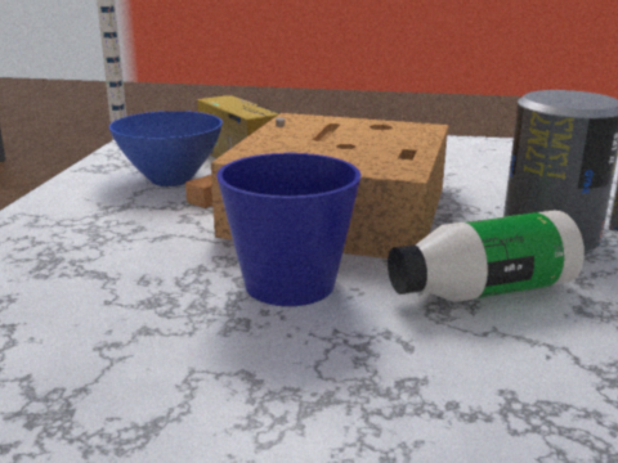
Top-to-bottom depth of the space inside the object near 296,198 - 8cm
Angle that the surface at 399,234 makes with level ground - 90°
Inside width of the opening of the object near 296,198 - 8cm
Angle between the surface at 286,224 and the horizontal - 79°
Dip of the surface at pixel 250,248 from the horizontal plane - 79°
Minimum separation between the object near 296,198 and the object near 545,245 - 3cm
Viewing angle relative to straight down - 67°
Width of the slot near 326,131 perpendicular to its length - 1cm
